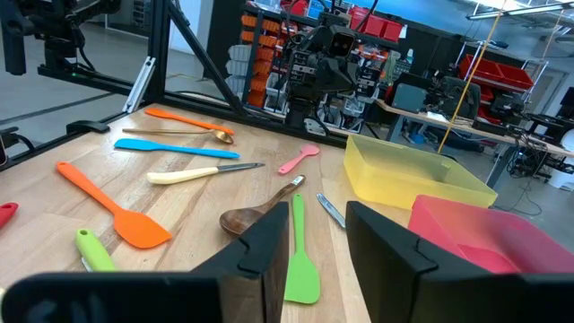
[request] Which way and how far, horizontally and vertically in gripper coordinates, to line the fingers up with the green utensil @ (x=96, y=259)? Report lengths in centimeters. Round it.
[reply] Aligning the claw with the green utensil @ (x=96, y=259) in the gripper frame takes 18 centimeters left and 12 centimeters down.
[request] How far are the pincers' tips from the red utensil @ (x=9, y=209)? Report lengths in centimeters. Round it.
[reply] About 34 centimeters straight-line.
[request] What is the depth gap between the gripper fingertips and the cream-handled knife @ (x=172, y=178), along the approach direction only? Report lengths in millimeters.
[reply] About 279 millimeters along the axis.
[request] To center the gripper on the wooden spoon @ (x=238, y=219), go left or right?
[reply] Left!
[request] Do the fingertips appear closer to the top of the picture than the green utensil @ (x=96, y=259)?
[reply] Yes.
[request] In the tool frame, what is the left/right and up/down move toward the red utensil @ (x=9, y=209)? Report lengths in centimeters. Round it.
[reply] The in-plane displacement from the gripper axis to the red utensil @ (x=9, y=209) amounts to 29 centimeters left and 9 centimeters down.
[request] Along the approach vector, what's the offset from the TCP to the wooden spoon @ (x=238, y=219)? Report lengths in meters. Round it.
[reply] 0.20 meters more.
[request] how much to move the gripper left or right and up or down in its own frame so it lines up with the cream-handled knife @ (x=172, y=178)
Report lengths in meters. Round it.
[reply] It's 0.18 meters left and 0.11 meters down in the gripper's frame.
